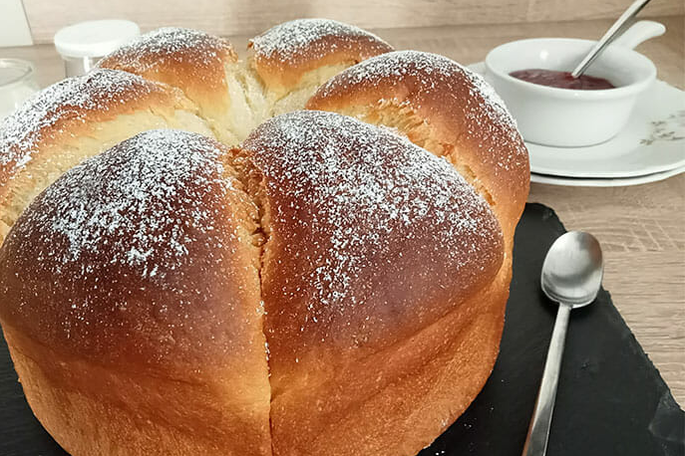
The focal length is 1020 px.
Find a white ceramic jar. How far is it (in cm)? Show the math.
Position in the image: (573, 105)
Opposite edges: (502, 97), (655, 75)
Apparent size = sqrt((655 - 502)^2 + (97 - 75)^2) = 155 px
Physical size: about 9.3 cm
Depth = focal length * physical size / apparent size = 1020 * 9.3 / 155 = 61.2 cm
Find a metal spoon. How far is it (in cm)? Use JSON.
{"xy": [570, 293], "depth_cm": 49.3}
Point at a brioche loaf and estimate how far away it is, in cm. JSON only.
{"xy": [251, 259], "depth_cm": 38.4}
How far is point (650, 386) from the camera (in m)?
0.445
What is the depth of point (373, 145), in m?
0.401
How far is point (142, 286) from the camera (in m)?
0.368
